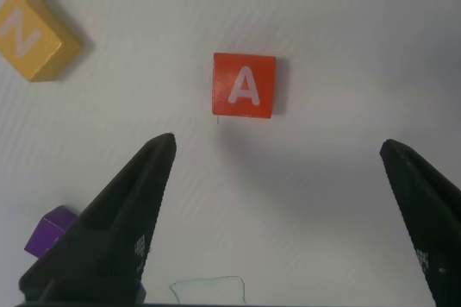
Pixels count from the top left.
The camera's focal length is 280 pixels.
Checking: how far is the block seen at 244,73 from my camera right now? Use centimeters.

Looks like 13.4cm.

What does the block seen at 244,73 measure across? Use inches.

Approximately 1.2in.

